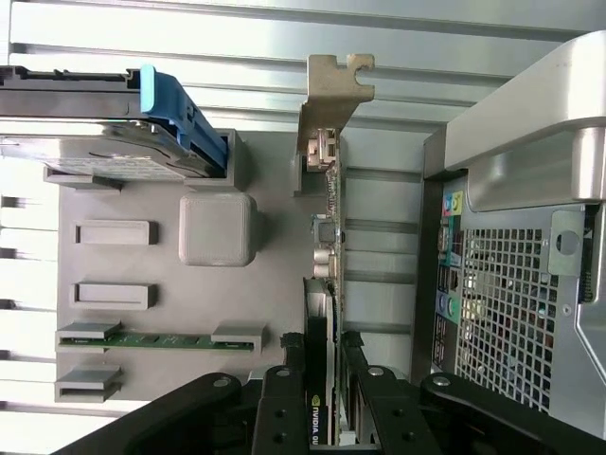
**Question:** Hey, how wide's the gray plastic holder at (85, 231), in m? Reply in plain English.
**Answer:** Approximately 0.018 m.

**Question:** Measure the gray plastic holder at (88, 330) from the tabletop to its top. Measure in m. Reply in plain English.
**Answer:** Its top is 0.026 m up.

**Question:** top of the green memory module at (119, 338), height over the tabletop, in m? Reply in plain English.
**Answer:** It reaches 0.021 m.

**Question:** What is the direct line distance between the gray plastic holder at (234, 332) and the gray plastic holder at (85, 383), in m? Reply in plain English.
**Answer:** Estimated: 0.109 m.

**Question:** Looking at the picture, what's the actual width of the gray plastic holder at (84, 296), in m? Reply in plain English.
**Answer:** It's about 0.019 m across.

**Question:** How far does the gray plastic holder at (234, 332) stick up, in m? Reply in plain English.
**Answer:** It stands 0.021 m high.

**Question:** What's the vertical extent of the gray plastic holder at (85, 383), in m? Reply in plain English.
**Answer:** It's 0.023 m tall.

